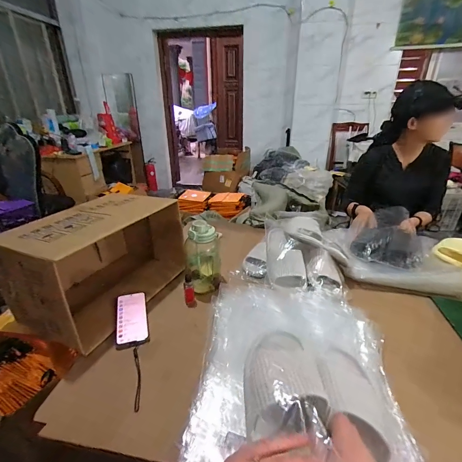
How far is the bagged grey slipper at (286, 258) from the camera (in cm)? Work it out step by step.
Edge pixels: (279, 228), (280, 287)
Actual size across the view: about 19.1 cm
Size in the image = sqrt((280 - 279)^2 + (287 - 228)^2) = 59 px
Focal length: about 270 px
Depth = focal length * actual size / size in the image = 270 * 19.1 / 59 = 87.4 cm
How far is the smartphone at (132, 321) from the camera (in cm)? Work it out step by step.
Edge pixels: (128, 294), (133, 347)
Actual size across the view: about 13.9 cm
Size in the image = sqrt((133 - 128)^2 + (347 - 294)^2) = 53 px
Depth = focal length * actual size / size in the image = 270 * 13.9 / 53 = 70.8 cm
